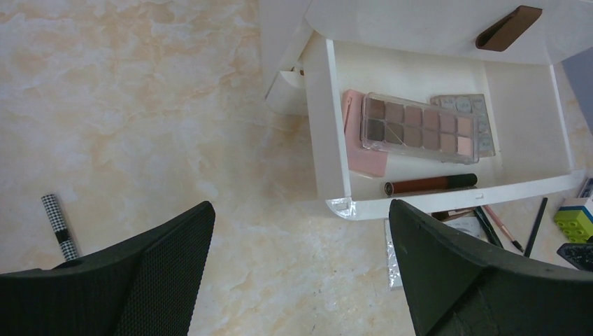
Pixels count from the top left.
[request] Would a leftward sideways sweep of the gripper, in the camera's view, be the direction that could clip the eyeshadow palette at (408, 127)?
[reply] No.
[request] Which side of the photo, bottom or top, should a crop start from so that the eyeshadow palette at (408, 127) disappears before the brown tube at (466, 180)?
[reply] Top.
